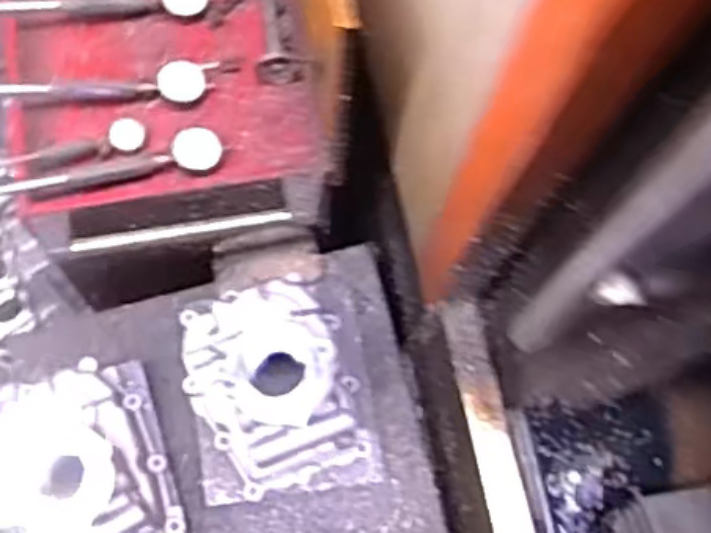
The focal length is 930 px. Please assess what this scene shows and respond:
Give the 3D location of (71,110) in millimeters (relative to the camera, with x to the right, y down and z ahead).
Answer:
(-337, -183, 1072)

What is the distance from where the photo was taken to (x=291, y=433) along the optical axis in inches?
37.70

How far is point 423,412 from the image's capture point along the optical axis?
1261 millimetres

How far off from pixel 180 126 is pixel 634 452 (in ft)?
2.389

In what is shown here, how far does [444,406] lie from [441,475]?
9.0cm

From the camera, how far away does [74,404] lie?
994mm

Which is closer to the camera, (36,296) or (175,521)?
(175,521)

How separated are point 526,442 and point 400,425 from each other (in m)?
0.149

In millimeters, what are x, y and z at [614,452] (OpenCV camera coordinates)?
(335, 244, 1274)

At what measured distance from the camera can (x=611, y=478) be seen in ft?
4.171

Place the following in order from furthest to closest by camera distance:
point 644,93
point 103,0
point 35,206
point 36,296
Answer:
point 36,296 > point 103,0 > point 35,206 > point 644,93

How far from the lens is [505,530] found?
100.6cm

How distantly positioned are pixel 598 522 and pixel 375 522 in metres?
0.304

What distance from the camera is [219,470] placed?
109.0 centimetres

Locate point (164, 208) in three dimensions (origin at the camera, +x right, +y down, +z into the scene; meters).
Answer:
(-0.222, -0.067, 1.057)

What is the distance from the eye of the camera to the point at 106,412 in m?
1.019

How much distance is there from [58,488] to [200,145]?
0.419 metres

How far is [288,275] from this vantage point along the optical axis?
1.105 metres

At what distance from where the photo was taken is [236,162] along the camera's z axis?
1.093 metres

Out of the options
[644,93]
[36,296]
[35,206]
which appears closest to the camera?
[644,93]

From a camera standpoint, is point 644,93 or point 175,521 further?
point 175,521

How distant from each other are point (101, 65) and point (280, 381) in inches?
17.95
